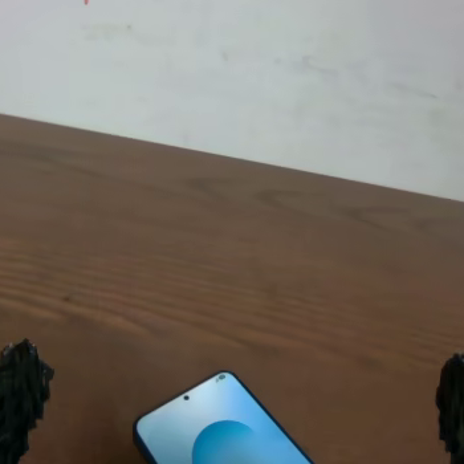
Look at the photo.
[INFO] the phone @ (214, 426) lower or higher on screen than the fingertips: lower
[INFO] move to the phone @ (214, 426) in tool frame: 1.6 centimeters to the left, 14.6 centimeters down and 10.5 centimeters forward
